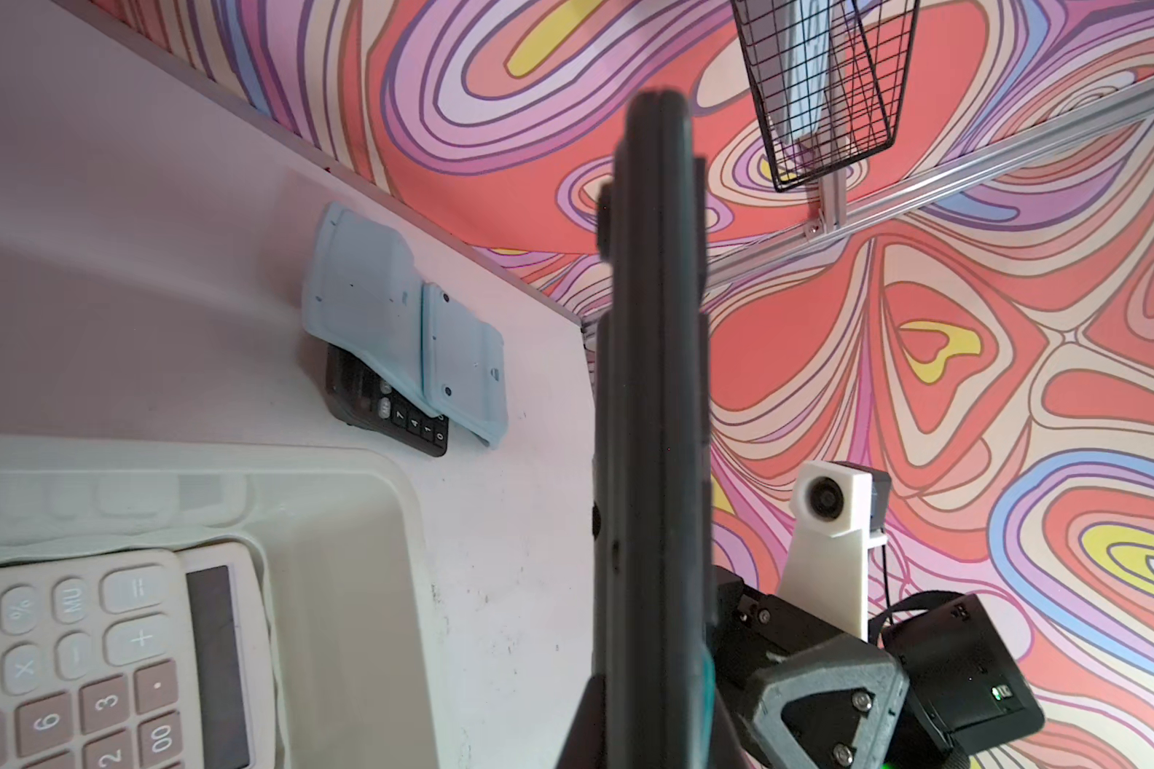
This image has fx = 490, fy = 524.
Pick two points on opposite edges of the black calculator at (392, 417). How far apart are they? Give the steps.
True span: about 12.5 cm
Edges: (325, 372), (444, 452)
Apparent span = sqrt((444 - 325)^2 + (452 - 372)^2) = 143 px
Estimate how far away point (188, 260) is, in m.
0.320
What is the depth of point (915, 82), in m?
0.582
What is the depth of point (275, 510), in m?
0.254
